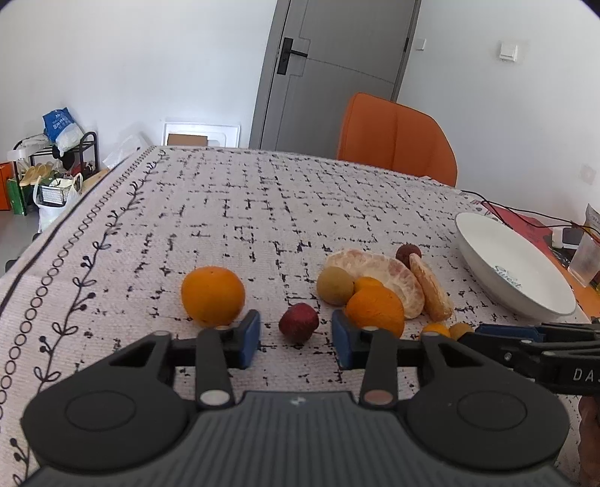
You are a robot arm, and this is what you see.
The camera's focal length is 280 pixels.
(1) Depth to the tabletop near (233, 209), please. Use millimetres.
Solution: around 276 millimetres
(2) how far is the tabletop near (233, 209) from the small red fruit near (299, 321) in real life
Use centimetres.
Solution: around 16.0 centimetres
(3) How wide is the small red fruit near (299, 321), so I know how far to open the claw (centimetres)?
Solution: around 2.1 centimetres
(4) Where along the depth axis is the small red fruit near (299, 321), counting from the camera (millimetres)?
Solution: around 156 millimetres
